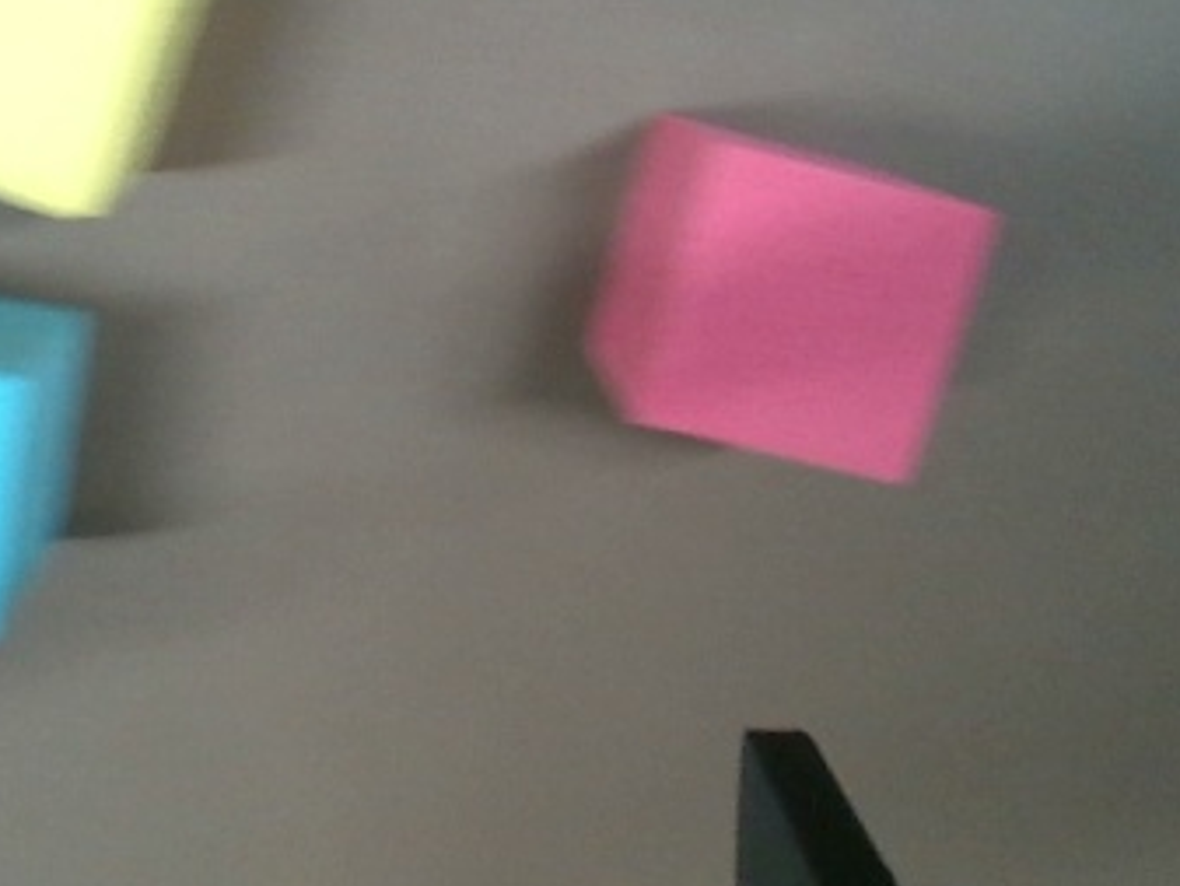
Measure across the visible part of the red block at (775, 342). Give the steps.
True span ≈ 6.2 cm
Opposite edges: (746, 449), (825, 158)
Apparent span = √((825 − 746)² + (449 − 158)²) = 302 px
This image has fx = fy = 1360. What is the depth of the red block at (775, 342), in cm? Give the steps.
Distance = focal length × true span ÷ apparent span = 1360 × 6.2 ÷ 302 = 27.9 cm
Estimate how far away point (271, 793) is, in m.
0.363
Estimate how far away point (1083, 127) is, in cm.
32.7
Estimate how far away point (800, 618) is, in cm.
35.5
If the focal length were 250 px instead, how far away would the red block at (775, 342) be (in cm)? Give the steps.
Distance = focal length × true span ÷ apparent span = 250 × 6.2 ÷ 302 = 5.1 cm
